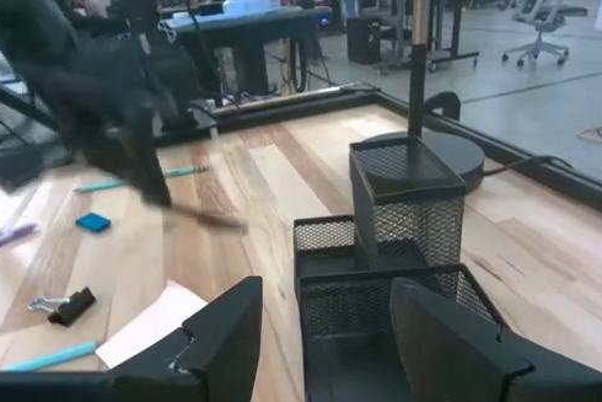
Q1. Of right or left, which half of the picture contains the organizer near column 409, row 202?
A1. right

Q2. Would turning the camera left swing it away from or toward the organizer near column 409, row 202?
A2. away from

